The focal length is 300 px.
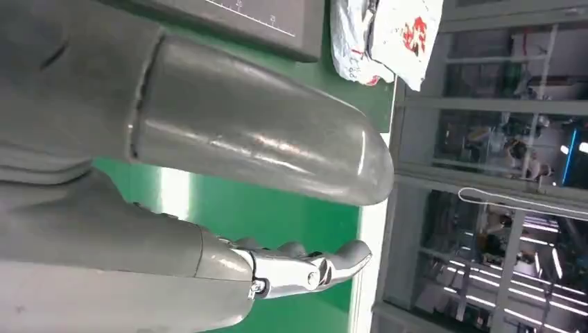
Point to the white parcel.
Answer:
(388, 35)

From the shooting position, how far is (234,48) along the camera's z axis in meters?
0.306

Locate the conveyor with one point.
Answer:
[277,216]
